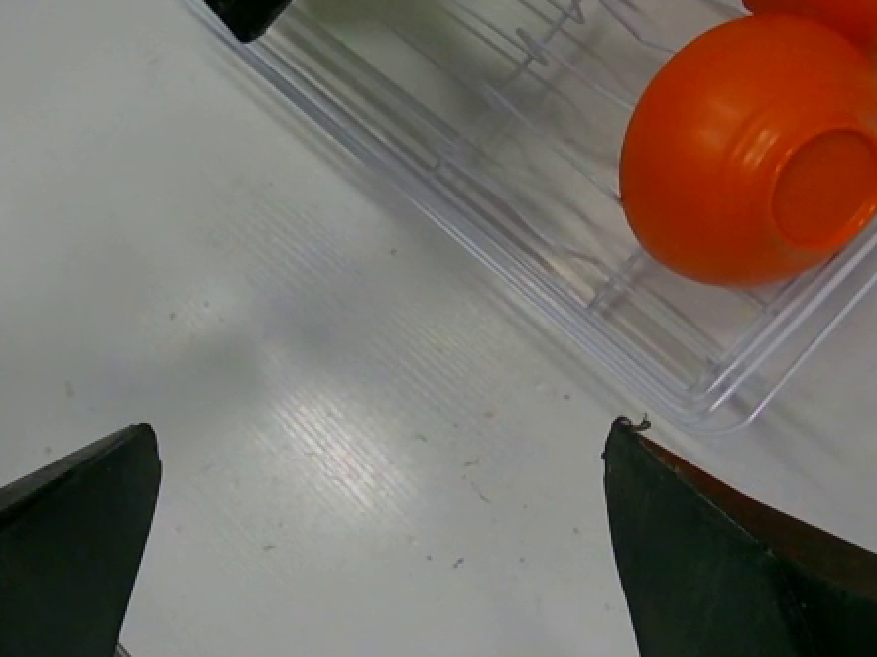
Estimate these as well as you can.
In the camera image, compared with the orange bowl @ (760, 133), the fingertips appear lower.
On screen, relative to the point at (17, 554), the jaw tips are higher.
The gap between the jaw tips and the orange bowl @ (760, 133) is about 8.2 inches.
